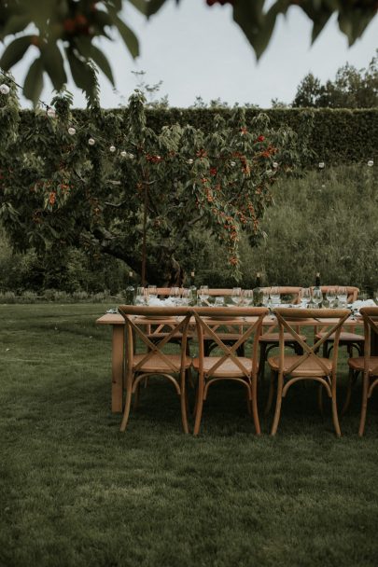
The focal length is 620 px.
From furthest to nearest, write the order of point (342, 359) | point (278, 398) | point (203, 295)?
1. point (342, 359)
2. point (203, 295)
3. point (278, 398)

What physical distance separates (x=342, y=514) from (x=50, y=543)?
144cm

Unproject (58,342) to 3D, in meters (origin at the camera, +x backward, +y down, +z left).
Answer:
(-8.87, 0.85, 1.88)

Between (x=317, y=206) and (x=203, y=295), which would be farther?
(x=317, y=206)

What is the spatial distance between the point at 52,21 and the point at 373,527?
2711 mm

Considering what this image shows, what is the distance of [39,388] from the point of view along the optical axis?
19.9 ft

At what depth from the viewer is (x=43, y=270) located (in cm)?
1476

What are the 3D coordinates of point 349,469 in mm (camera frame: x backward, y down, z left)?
(-3797, 1145, -988)

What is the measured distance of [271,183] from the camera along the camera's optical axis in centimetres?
958

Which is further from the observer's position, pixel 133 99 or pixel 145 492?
pixel 133 99

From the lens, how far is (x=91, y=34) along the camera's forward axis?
4.50ft

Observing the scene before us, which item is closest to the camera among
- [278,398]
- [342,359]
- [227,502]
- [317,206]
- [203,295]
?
[227,502]

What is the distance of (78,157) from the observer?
8.58 m

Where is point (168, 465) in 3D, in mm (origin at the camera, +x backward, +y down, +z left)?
(-3863, 1142, 129)

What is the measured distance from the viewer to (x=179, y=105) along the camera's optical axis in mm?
19953

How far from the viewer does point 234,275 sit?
920cm

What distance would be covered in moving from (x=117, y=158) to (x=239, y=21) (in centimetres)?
793

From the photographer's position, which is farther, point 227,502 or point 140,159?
point 140,159

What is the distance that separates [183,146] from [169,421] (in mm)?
4884

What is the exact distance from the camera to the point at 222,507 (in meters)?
3.21

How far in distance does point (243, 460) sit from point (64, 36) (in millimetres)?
3176

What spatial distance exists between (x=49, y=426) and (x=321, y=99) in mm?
30541

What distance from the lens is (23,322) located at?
34.4ft
